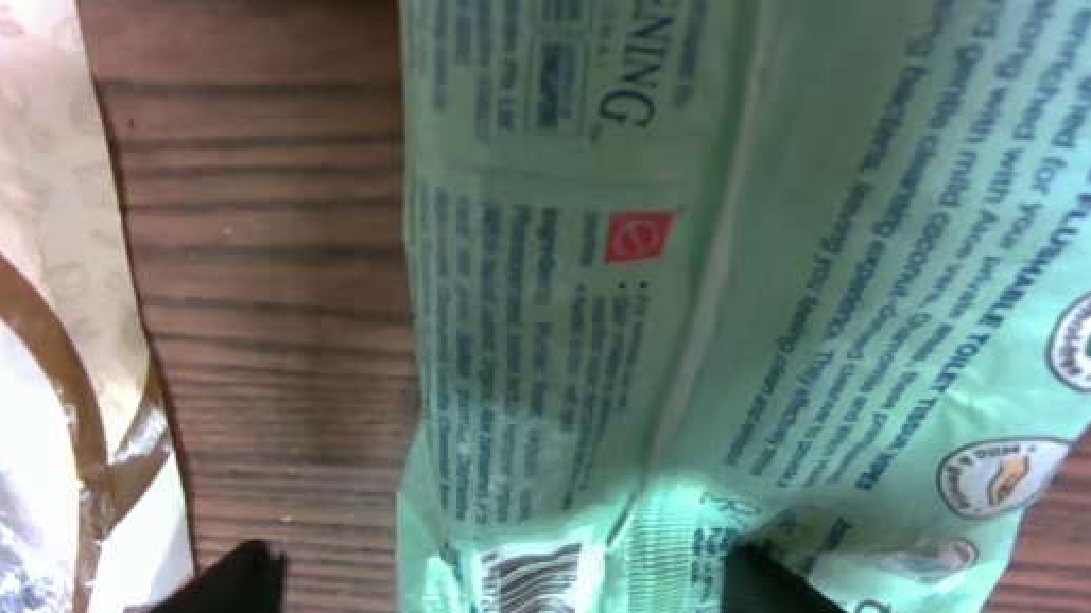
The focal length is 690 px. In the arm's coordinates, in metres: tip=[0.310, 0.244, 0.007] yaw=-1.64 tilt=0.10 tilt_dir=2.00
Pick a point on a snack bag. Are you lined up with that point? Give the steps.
Snack bag: pixel (18, 539)
Going straight down, the gripper lands at: (516, 580)
Offset right in the picture ≈ -0.076 m
Offset up in the picture ≈ 0.000 m
Picture right, in the arm's axes = (cos(yaw), sin(yaw)) = (cos(-1.64), sin(-1.64)) = (-0.069, -0.998)
Picture up, in the arm's axes = (-sin(yaw), cos(yaw)) = (0.998, -0.069)
Move = offset right × picture right + offset up × picture up = -0.076 × (-0.069, -0.998) + 0.000 × (0.998, -0.069) = (0.005, 0.076) m
New position = tip + move = (0.310, 0.244) + (0.005, 0.076) = (0.315, 0.320) m
Distance to move = √(0.005² + 0.076²) = 0.076 m
Lined up (within 0.02 m)? 0.076 ≥ 0.02, so no
